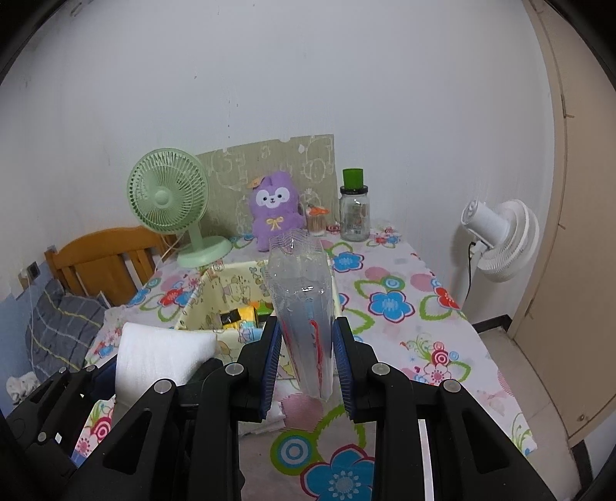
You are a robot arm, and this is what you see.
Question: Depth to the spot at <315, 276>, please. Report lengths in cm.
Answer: 7.9

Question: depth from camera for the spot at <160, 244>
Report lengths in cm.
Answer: 70.7

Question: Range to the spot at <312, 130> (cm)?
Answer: 60.1

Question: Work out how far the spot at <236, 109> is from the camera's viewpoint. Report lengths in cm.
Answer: 55.8

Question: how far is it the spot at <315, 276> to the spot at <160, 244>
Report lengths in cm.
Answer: 80.8

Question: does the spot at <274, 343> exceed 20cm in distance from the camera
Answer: no

